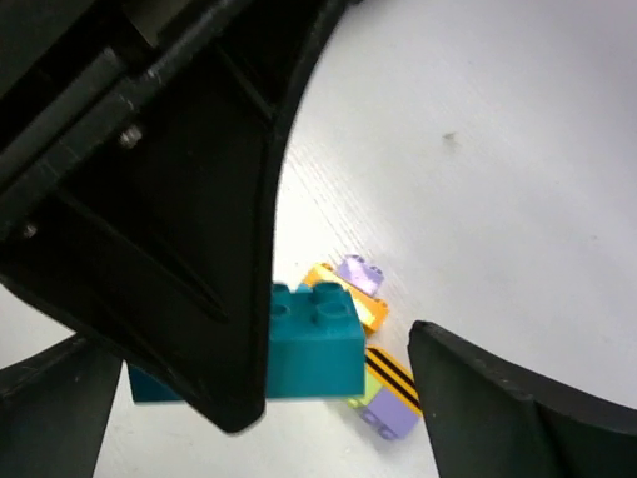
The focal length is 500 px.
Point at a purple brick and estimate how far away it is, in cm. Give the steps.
Pixel: (363, 275)
Edge pixels: (342, 261), (379, 285)
Apparent span = sqrt((379 - 342)**2 + (285 - 261)**2) = 44 px
Real span ~ 3.1 cm
Distance = focal length * real span / apparent span = 500 * 3.1 / 44 = 35.2 cm
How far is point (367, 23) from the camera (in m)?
0.474
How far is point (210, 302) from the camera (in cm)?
11.3
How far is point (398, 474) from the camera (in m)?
0.343
